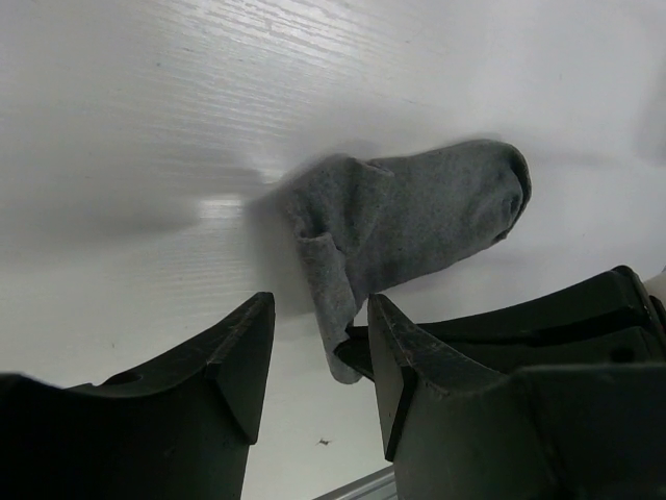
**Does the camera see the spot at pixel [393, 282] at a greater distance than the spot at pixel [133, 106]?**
Yes.

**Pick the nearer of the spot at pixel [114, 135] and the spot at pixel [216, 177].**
The spot at pixel [114, 135].

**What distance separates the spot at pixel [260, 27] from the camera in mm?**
Approximately 147 millimeters.

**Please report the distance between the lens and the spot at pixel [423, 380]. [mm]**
Approximately 70 millimeters.

